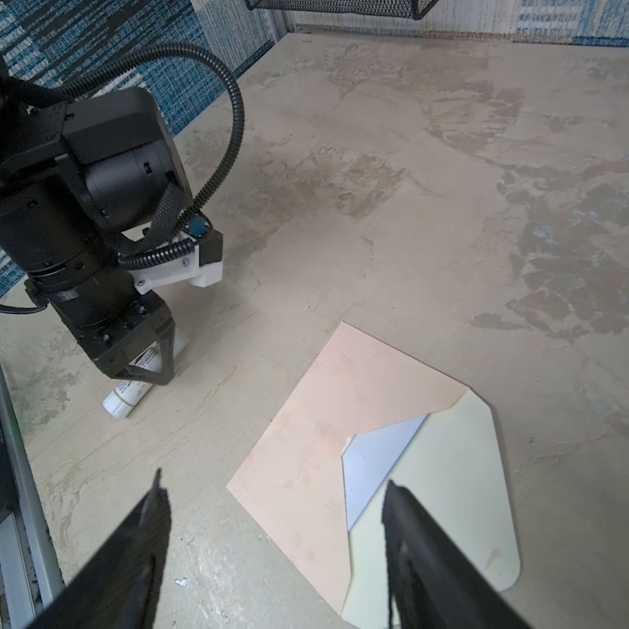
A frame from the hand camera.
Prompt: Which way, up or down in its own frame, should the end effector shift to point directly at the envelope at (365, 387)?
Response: Down.

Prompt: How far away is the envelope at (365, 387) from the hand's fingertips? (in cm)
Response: About 19.7 cm.

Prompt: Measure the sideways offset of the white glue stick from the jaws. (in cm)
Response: 14.6 cm to the left.

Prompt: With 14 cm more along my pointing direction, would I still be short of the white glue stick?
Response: Yep.

